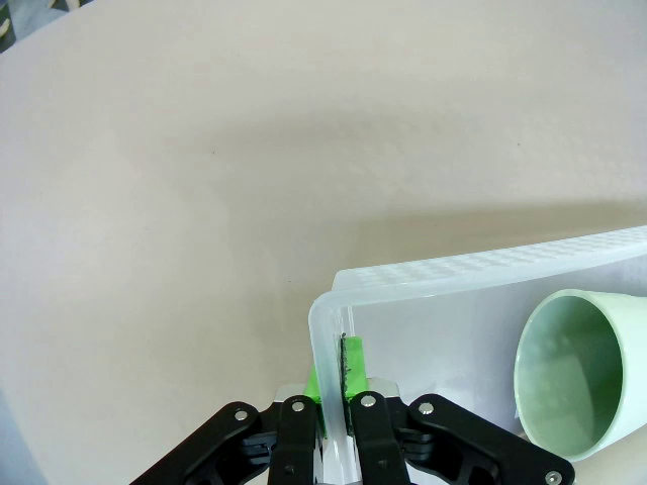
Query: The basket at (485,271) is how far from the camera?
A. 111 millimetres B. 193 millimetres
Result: A. 111 millimetres
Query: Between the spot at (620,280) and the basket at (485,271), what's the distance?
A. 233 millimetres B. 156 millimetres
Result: B. 156 millimetres
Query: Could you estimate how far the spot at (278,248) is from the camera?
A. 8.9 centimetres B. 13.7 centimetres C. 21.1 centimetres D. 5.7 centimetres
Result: C. 21.1 centimetres
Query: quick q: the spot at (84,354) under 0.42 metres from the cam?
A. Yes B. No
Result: A. Yes
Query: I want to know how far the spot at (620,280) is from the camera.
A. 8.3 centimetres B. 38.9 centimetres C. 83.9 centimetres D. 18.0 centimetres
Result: D. 18.0 centimetres
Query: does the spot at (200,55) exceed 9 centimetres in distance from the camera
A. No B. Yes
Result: B. Yes
